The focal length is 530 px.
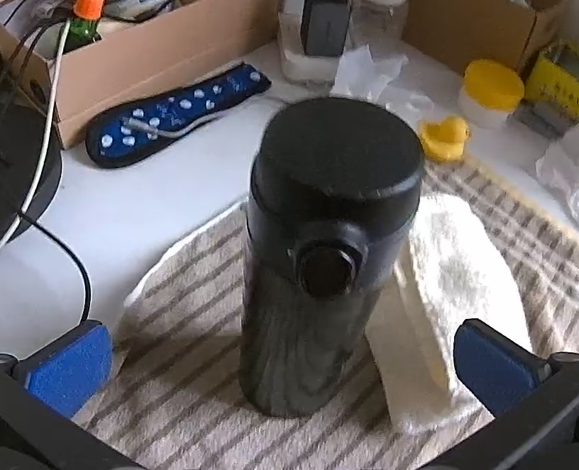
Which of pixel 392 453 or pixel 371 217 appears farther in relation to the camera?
pixel 392 453

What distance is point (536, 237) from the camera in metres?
0.434

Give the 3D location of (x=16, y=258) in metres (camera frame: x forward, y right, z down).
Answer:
(0.369, -0.208, 0.021)

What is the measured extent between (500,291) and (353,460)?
0.145 metres

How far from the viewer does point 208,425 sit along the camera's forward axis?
31.3 centimetres

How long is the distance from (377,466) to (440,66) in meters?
0.447

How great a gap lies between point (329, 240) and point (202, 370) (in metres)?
0.205

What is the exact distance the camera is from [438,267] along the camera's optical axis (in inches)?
13.77

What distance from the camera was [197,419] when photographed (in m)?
0.314

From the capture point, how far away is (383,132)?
176mm

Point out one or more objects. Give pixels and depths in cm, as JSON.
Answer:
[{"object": "yellow-lidded jar", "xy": [492, 90], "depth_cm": 49.9}, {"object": "power strip", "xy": [309, 67], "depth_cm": 51.0}, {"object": "striped towel", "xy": [538, 249], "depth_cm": 42.6}, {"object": "yellow duck", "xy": [446, 136], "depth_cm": 46.0}, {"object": "folded white cloth", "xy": [446, 292], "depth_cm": 33.8}, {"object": "tall black flask", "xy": [322, 256], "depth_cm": 16.5}]

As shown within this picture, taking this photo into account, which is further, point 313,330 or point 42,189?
point 42,189

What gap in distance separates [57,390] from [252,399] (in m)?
0.224

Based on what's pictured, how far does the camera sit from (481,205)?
449mm

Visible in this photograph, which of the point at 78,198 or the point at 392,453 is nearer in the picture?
the point at 392,453

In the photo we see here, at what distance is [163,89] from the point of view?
48.7 cm

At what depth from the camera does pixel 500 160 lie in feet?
1.619

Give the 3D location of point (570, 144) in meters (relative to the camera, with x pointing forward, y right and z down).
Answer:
(0.500, 0.296, -0.091)
